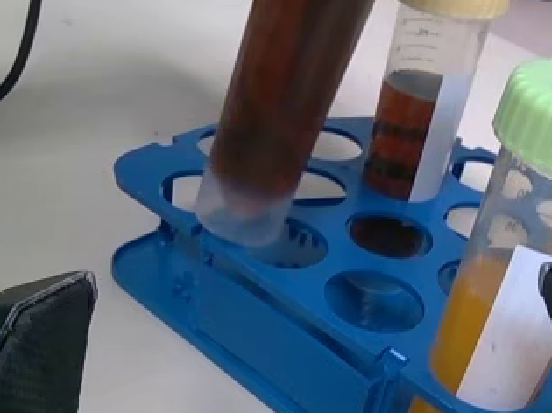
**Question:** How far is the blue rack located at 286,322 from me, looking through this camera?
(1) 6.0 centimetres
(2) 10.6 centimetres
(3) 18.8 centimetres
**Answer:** 3

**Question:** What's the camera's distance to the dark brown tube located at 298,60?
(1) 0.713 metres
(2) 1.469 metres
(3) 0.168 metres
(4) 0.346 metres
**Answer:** 3

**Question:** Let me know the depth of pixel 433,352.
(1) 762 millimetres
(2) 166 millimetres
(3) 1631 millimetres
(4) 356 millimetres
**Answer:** 2

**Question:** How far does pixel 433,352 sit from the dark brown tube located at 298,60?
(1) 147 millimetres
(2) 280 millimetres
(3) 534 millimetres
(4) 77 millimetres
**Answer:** 4

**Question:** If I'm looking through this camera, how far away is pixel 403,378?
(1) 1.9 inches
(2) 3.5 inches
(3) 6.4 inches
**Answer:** 3

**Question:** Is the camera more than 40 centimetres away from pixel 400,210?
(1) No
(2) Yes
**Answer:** 1

